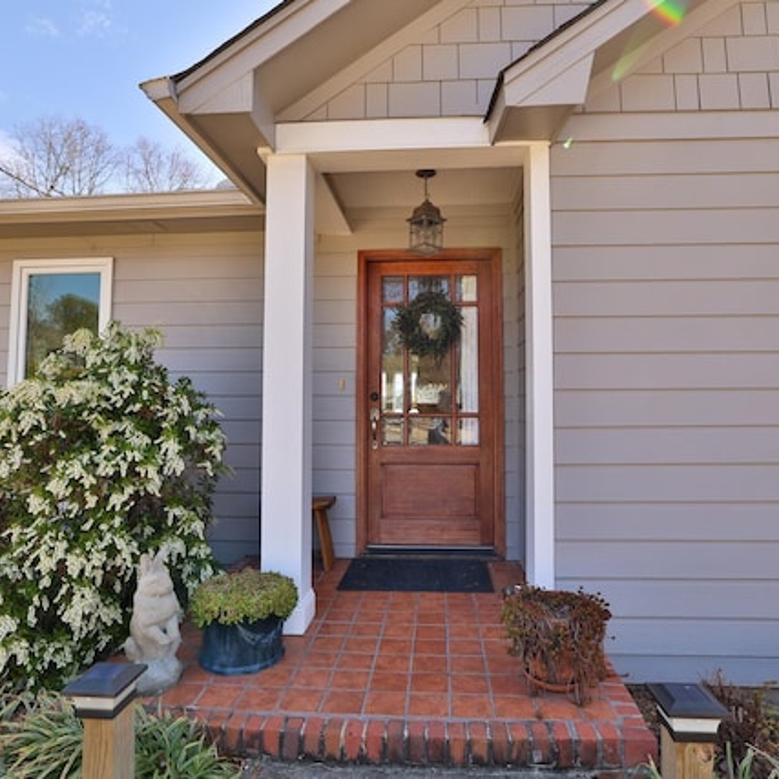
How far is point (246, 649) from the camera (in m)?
2.297
